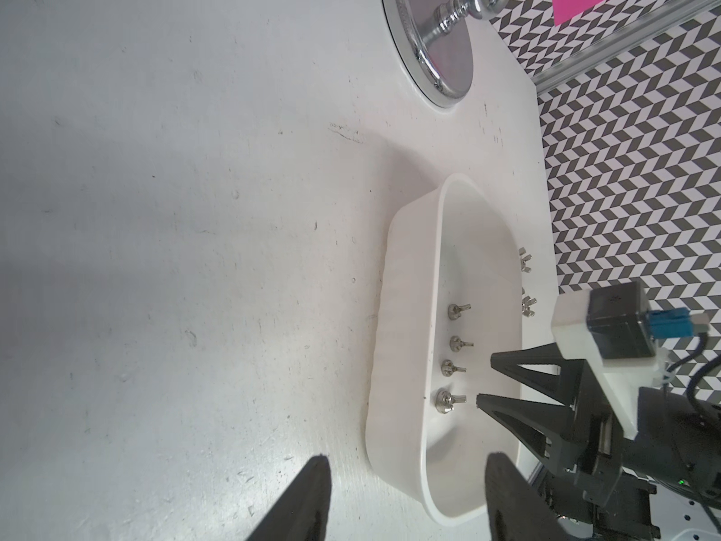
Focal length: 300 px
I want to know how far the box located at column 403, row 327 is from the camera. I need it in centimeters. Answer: 21
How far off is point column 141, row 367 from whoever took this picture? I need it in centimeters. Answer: 15
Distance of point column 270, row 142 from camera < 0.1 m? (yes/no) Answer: No
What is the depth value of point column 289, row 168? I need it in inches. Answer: 8
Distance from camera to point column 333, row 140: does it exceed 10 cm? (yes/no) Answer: Yes
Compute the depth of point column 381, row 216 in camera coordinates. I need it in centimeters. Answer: 27
